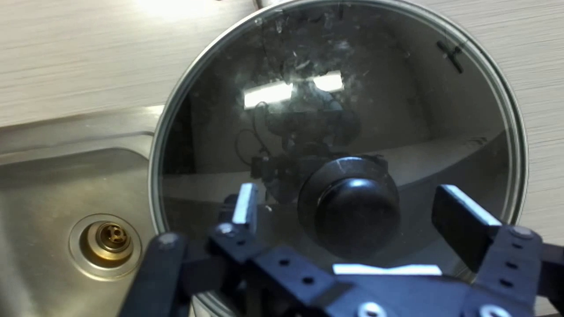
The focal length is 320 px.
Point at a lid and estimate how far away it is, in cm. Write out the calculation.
Location: (341, 106)
Edge pixels: (159, 127), (521, 141)
Span in the image = sqrt((521 - 159)^2 + (141 - 127)^2) = 362 px
Real span ≈ 23.0 cm
Depth = focal length * real span / span in the image = 320 * 23.0 / 362 = 20.3 cm
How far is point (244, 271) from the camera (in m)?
0.098
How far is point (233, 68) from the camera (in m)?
0.193
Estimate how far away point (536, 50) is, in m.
0.302
